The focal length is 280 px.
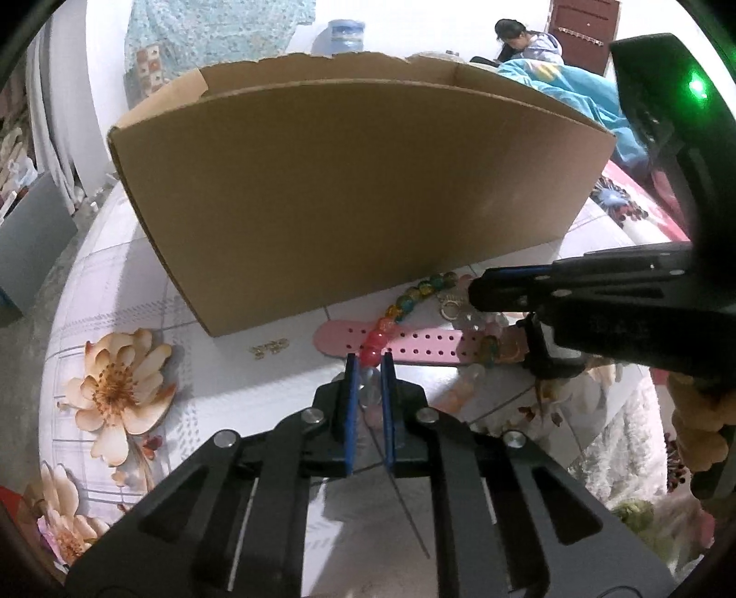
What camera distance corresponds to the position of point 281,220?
3.84 inches

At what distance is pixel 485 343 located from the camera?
0.140 metres

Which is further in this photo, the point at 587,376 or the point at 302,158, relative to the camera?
the point at 587,376

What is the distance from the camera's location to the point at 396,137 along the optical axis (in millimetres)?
89

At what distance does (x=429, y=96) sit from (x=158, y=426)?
0.184 metres

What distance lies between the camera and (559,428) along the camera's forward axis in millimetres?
115

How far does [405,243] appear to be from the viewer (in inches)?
5.45

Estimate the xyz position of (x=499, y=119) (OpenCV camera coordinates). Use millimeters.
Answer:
(56, -75, 97)

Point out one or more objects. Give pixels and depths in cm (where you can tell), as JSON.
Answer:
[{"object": "person", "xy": [519, 38]}, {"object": "open cardboard box", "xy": [349, 184], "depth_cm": 9.8}, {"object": "pink perforated watch strap", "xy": [413, 347], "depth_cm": 14.0}, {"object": "floral tablecloth", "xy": [115, 386]}, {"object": "multicoloured bead bracelet", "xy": [404, 303]}]

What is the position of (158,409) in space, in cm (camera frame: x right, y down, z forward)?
(-10.6, 5.8, 10.3)

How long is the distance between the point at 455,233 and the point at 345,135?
0.090 metres

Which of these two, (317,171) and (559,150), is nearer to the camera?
(317,171)

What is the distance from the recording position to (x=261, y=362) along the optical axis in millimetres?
129

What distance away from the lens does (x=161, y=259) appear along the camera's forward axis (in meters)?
0.085

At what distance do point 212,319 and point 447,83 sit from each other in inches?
14.73

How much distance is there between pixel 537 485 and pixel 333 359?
106 millimetres

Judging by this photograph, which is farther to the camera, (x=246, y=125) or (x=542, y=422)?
(x=542, y=422)

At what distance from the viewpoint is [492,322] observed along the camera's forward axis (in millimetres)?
153
